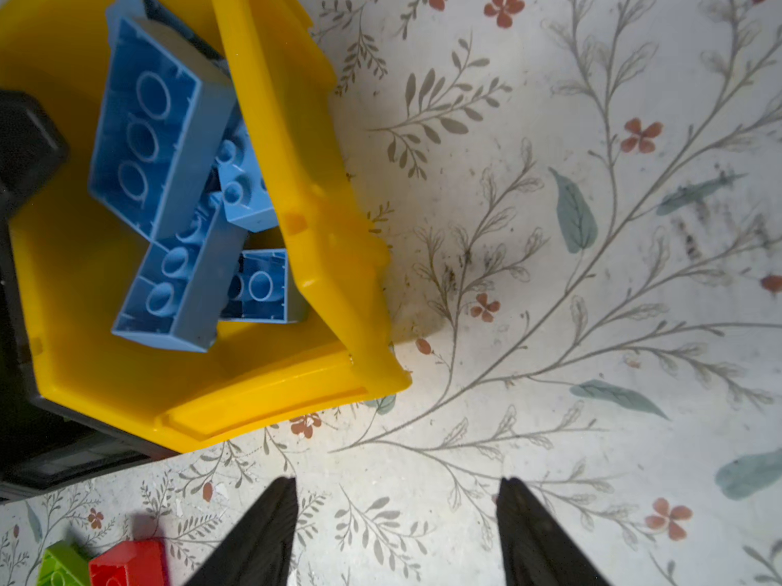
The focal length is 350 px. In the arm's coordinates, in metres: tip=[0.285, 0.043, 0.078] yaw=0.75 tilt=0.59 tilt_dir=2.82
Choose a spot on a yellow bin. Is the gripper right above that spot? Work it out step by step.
Yellow bin: pixel (273, 372)
Where the gripper would land: (447, 425)
Error right in the picture ≈ -0.061 m
Error up in the picture ≈ 0.025 m
Picture right, in the arm's axes = (cos(yaw), sin(yaw)) = (cos(0.75), sin(0.75)) = (0.732, 0.682)
Picture up, in the arm's axes = (-sin(yaw), cos(yaw)) = (-0.682, 0.732)
Move = error right * picture right + error up * picture up = -0.061 * (0.732, 0.682) + 0.025 * (-0.682, 0.732) = (-0.062, -0.023) m
Target = tip + move = (0.285, 0.043) + (-0.062, -0.023) = (0.223, 0.020) m
Distance to move = sqrt((-0.062)^2 + (-0.023)^2) = 0.066 m
Lined up (within 0.02 m)? 0.066 >= 0.02, so no
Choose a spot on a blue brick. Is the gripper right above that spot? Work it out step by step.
Blue brick: pixel (171, 99)
Where the gripper would land: (447, 425)
Error right in the picture ≈ -0.086 m
Error up in the picture ≈ 0.118 m
Picture right, in the arm's axes = (cos(yaw), sin(yaw)) = (cos(0.75), sin(0.75)) = (0.732, 0.682)
Picture up, in the arm's axes = (-sin(yaw), cos(yaw)) = (-0.682, 0.732)
Move = error right * picture right + error up * picture up = -0.086 * (0.732, 0.682) + 0.118 * (-0.682, 0.732) = (-0.143, 0.028) m
Target = tip + move = (0.285, 0.043) + (-0.143, 0.028) = (0.142, 0.071) m
Distance to move = sqrt((-0.143)^2 + 0.028^2) = 0.146 m
Lined up (within 0.02 m)? 0.146 >= 0.02, so no
